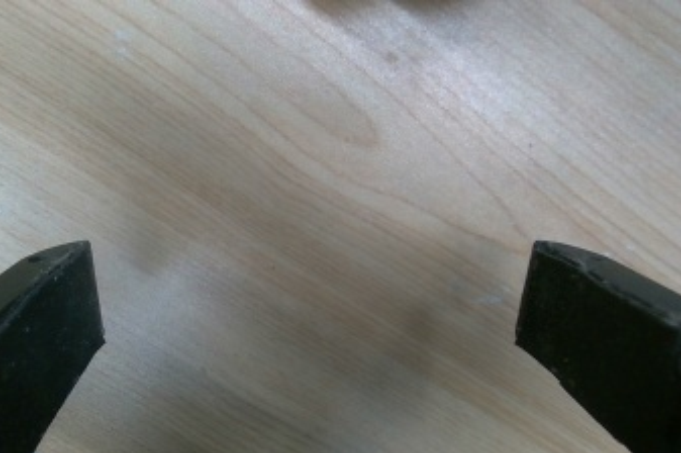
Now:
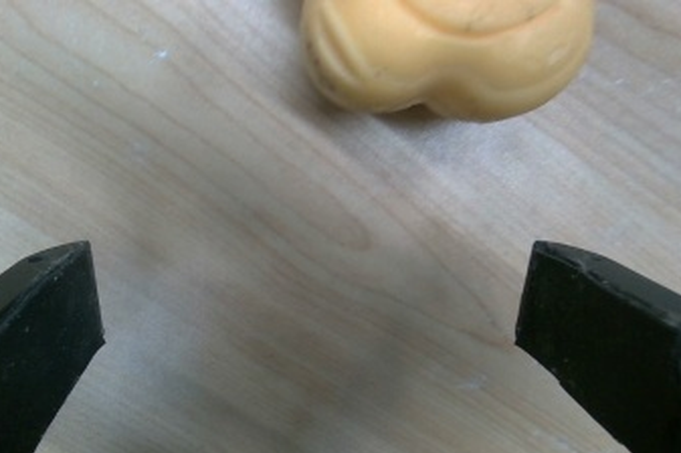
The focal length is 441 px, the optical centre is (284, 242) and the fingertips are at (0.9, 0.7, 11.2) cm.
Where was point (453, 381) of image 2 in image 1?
[473, 292]
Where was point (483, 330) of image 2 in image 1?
[506, 235]
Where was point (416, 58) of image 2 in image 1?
out of view
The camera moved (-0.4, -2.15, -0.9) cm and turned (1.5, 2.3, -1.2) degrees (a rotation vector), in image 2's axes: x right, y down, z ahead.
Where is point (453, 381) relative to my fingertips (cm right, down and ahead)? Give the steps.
In image 1: (473, 292)
Lens distortion: small
With the camera's turn undone = (473, 292) rotated by (-1.5, -2.3, 1.2) degrees = (452, 307)
Shift in y = 307 - 381 = -74 px
Pixels from centre = 307 - 242 = 65 px
Depth = (focal length * move down - pixels from centre * move ahead) / shift = (441 * (-2.15) - 65 * (-0.9)) / (-74) = (-948.15 - (-58.5)) / (-74) = -889.65 / (-74) = 12.0 cm
Right of the camera = (x - centre x) * depth / focal length = (453 - 284) * 12.0 / 441 = 4.6 cm
Down from the camera = (y - centre y) * depth / focal length = (381 - 242) * 12.0 / 441 = 3.8 cm
From the fingertips = (right, down, depth) - fingertips = (4.6, 3.8, 12.0) - (0.9, 0.7, 11.2) = (3.7, 3.1, 0.8) cm
Between the fingers? no
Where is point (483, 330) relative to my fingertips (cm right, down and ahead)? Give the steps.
In image 1: (506, 235)
Lens distortion: small
With the camera's turn undone = (506, 235) rotated by (-1.5, -2.3, 1.2) degrees = (484, 251)
Shift in y = 251 - 330 = -79 px
Pixels from centre = 251 - 242 = 9 px
Depth = (focal length * move down - pixels from centre * move ahead) / shift = (441 * (-2.15) - 9 * (-0.9)) / (-79) = (-948.15 - (-8.1)) / (-79) = -940.05 / (-79) = 11.9 cm
Right of the camera = (x - centre x) * depth / focal length = (483 - 284) * 11.9 / 441 = 5.4 cm
Down from the camera = (y - centre y) * depth / focal length = (330 - 242) * 11.9 / 441 = 2.4 cm
From the fingertips = (right, down, depth) - fingertips = (5.4, 2.4, 11.9) - (0.9, 0.7, 11.2) = (4.5, 1.7, 0.7) cm
Between the fingers? no
